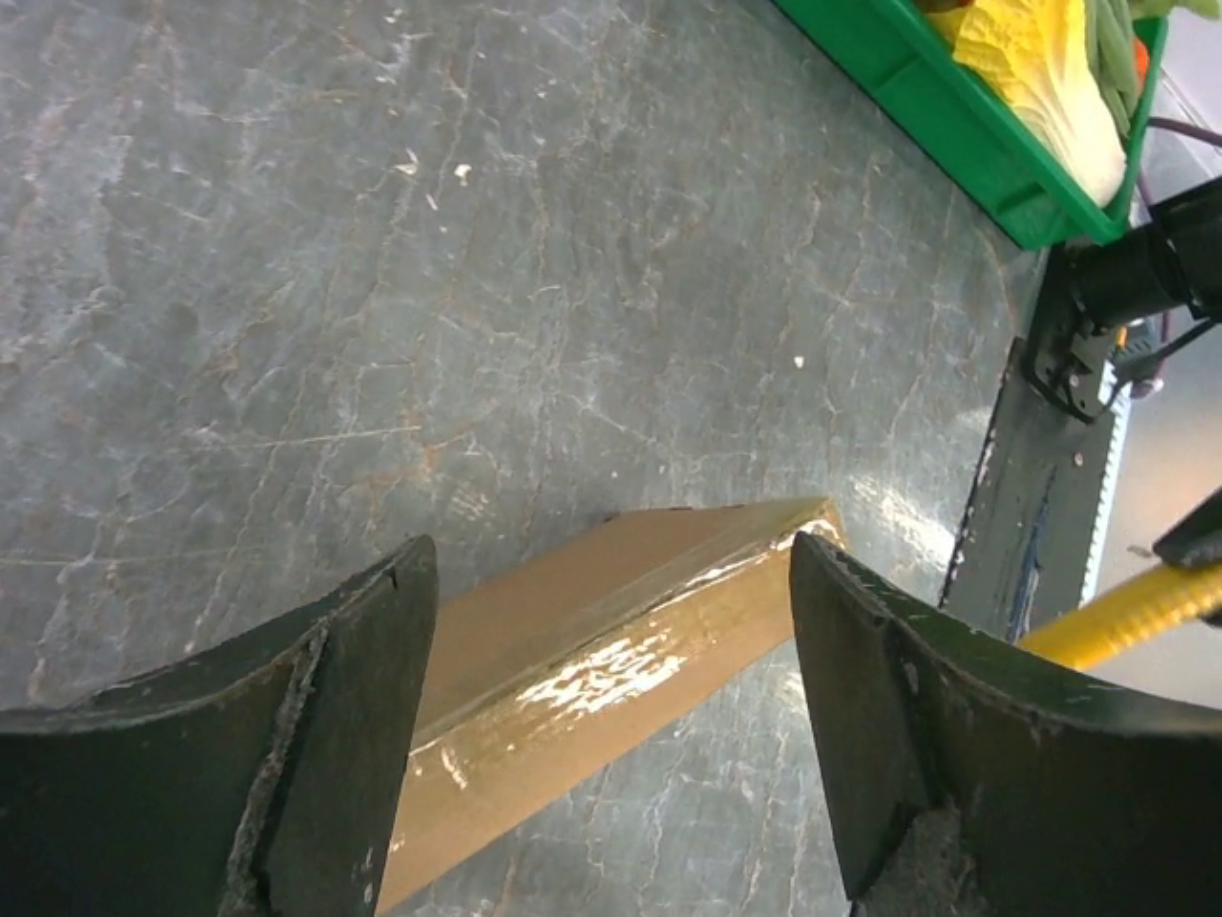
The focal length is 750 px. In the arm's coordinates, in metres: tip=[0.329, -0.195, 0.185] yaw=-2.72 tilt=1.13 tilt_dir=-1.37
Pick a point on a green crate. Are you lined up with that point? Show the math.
Green crate: at (881, 39)
Going straight down, the gripper lands at: (433, 593)
Error right in the picture ≈ 0.238 m
Error up in the picture ≈ 0.326 m
Picture right, in the arm's axes = (cos(yaw), sin(yaw)) = (cos(-2.72), sin(-2.72)) = (-0.912, -0.409)
Picture up, in the arm's axes = (-sin(yaw), cos(yaw)) = (0.409, -0.912)
Move = error right · picture right + error up · picture up = 0.238 · (-0.912, -0.409) + 0.326 · (0.409, -0.912) = (-0.084, -0.395) m
New position = tip + move = (0.329, -0.195) + (-0.084, -0.395) = (0.245, -0.590) m
Distance to move = √((-0.084)² + (-0.395)²) = 0.404 m
Lined up (within 0.02 m)? 0.404 ≥ 0.02, so no
